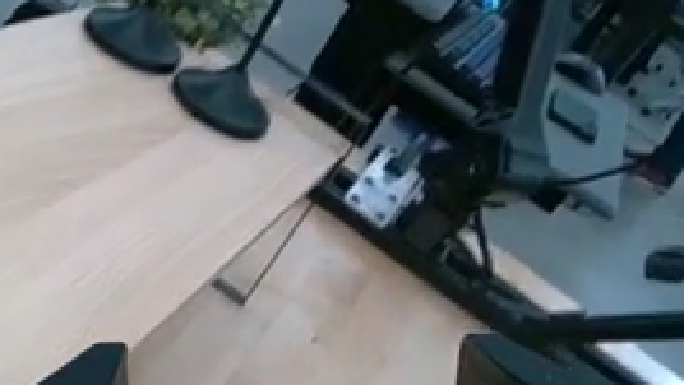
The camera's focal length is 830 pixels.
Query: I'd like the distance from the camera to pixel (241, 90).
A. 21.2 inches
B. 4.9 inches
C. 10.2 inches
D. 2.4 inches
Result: A.
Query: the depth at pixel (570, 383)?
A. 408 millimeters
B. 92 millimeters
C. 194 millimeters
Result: B.
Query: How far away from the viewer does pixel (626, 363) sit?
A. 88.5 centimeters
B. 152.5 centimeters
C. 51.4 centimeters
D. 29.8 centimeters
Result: A.
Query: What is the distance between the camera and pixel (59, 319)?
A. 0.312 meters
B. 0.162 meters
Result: A.
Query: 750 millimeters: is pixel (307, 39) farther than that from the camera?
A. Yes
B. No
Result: A.
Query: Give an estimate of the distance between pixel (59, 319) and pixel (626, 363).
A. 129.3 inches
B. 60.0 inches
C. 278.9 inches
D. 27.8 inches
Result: D.
